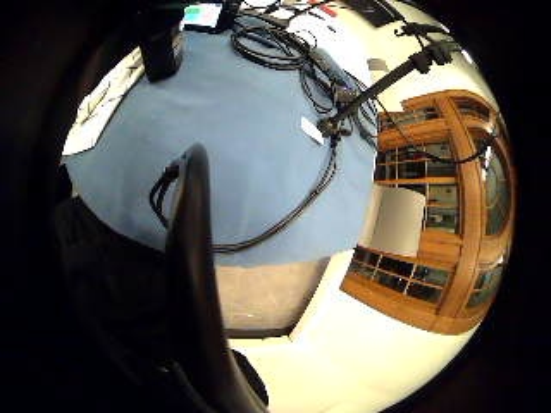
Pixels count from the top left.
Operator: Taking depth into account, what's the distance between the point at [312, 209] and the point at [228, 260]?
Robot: About 15.0 cm, straight-line.
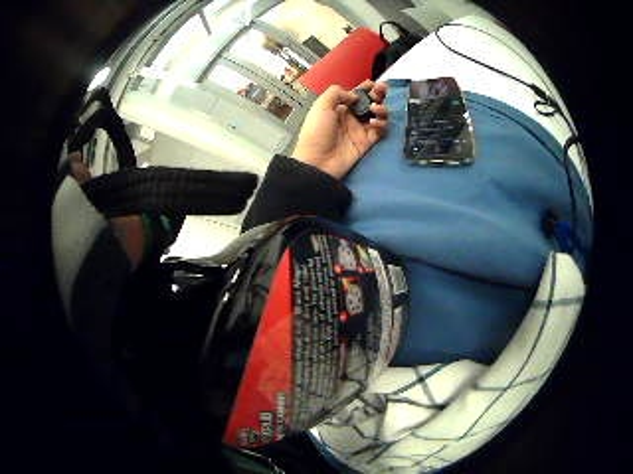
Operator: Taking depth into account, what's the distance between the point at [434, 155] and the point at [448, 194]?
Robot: About 5.3 cm, straight-line.
